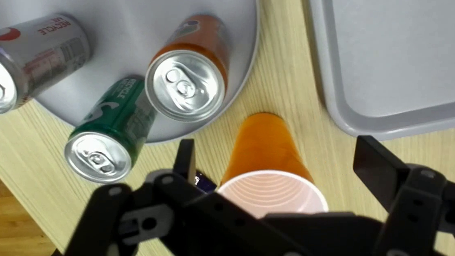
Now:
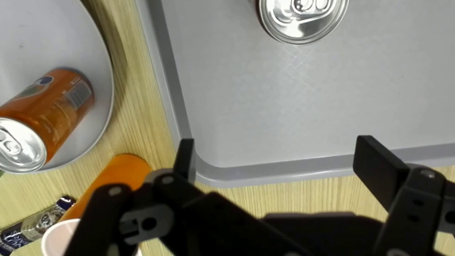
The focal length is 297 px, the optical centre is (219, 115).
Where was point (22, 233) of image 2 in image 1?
hidden
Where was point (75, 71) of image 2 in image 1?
[213, 17]
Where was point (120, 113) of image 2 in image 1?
[257, 64]
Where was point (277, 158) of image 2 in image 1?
[448, 99]
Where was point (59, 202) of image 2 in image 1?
hidden
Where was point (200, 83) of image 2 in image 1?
[359, 11]
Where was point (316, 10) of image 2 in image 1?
out of view
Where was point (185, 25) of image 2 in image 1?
out of view
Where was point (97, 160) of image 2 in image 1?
[227, 125]
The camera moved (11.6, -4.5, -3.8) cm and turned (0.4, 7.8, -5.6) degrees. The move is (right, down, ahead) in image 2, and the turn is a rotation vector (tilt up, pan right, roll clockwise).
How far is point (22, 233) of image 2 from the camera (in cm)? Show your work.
In image 1: hidden, so can't triangulate
Depth ≈ 41.0 cm
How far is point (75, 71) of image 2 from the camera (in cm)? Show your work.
In image 1: (213, 17)
Lens distortion: small
Without the rotation = (213, 17) rotated by (-0.4, -7.8, 5.6) degrees = (182, 16)
Shift in x = 182 - 75 = 107 px
Pixels from centre = 182 - 219 = -37 px
Depth = (focal length · move right - pixels from centre · move ahead) / shift = (297 · 11.6 - (-37) · (-3.8)) / 107 = (3445.2 - 140.6) / 107 = 3304.6 / 107 = 30.9 cm
